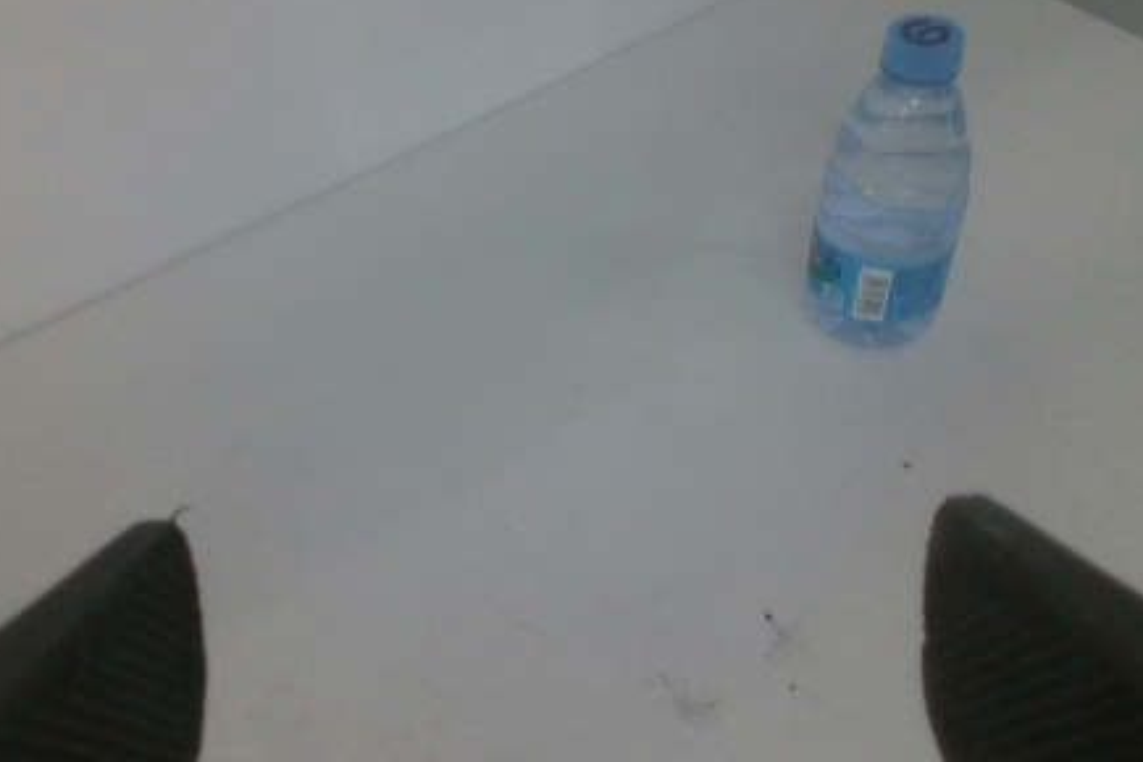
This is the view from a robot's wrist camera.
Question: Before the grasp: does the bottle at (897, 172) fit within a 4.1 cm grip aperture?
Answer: no

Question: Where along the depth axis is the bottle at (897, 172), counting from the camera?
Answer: Roughly 503 mm from the viewpoint.

